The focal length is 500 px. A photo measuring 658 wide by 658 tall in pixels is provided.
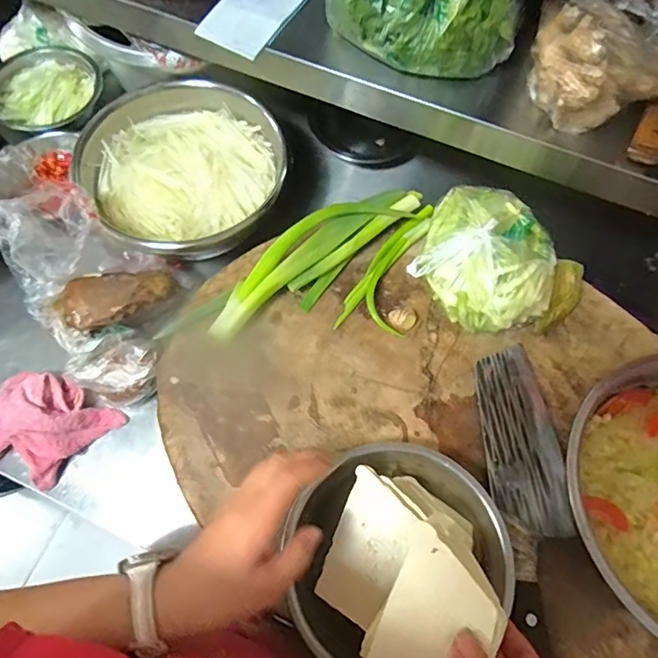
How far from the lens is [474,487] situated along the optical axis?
442 millimetres

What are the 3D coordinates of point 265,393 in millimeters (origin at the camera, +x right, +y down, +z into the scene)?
(-64, 65, 503)

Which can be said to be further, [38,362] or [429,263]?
[38,362]

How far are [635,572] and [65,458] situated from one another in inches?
22.54

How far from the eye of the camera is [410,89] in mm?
558

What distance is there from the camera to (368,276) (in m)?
0.550

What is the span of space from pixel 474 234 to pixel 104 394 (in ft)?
1.442

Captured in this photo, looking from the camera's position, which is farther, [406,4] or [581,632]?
[406,4]

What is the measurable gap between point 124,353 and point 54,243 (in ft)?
0.527

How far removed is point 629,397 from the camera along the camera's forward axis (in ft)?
1.544

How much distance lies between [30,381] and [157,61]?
0.428m

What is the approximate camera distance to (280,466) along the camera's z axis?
0.359m

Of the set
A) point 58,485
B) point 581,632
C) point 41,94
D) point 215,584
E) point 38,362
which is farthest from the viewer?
point 41,94

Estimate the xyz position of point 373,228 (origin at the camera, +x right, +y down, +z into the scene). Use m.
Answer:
(0.050, -0.113, 0.563)

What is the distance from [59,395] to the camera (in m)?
0.564

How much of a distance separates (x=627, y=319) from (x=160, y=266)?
21.42 inches

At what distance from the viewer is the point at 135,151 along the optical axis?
678 millimetres

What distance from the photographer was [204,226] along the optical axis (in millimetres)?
626

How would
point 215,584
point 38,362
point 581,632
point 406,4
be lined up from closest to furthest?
point 215,584 < point 581,632 < point 406,4 < point 38,362

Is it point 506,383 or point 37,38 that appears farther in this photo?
point 37,38

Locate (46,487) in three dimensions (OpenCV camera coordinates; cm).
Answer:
(-31.3, 17.5, 55.1)

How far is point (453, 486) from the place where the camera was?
46.4 cm

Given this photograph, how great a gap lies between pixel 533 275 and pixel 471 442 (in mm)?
177
